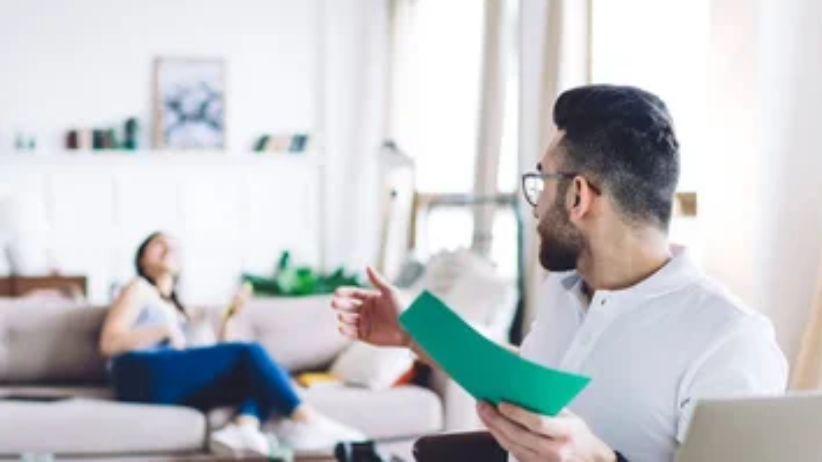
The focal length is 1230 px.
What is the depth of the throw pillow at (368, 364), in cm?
515.2
